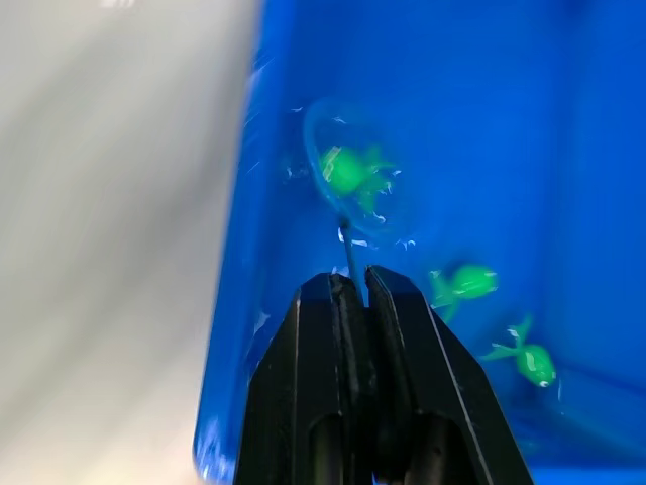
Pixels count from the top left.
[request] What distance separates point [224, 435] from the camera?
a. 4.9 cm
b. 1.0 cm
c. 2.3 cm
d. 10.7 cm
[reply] d
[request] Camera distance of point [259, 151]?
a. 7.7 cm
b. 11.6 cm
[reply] b
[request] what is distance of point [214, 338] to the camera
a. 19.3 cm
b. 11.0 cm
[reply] b
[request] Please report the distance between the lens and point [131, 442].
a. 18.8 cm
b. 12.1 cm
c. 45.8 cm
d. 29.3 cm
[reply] a
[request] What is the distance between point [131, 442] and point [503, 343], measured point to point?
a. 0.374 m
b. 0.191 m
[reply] b
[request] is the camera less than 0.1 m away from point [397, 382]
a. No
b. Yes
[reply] b
